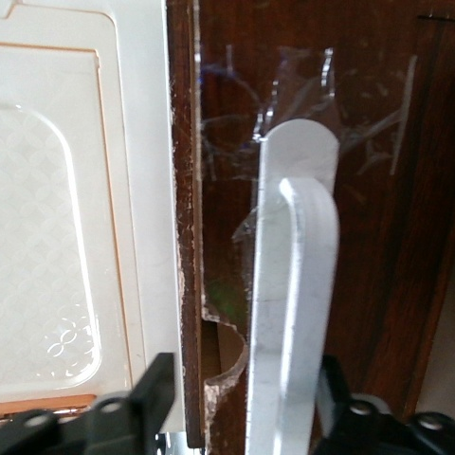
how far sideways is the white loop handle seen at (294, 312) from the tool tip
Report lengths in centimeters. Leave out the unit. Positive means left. -2.1
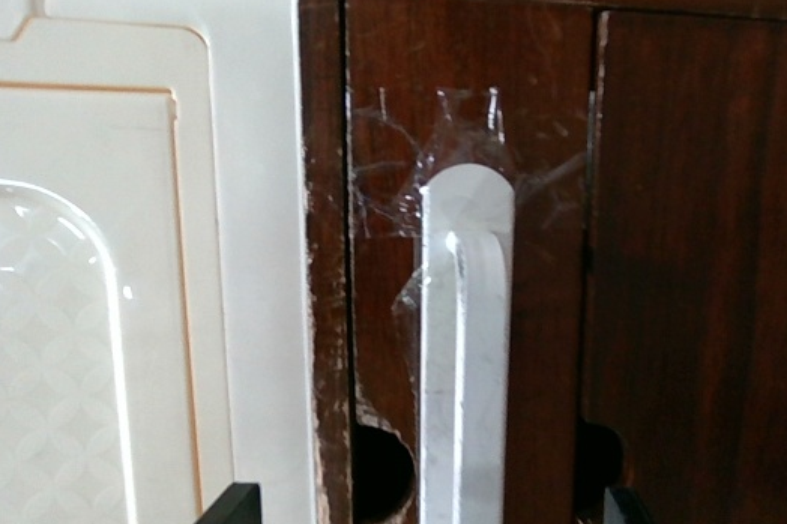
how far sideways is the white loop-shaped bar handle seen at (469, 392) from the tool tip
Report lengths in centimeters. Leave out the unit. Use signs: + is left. -1.2
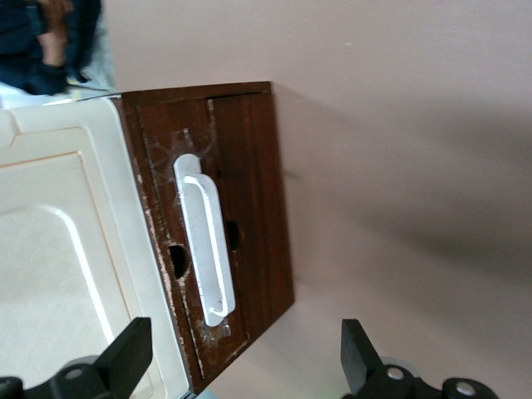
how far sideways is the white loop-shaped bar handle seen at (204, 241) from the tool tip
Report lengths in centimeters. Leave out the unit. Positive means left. 5.8
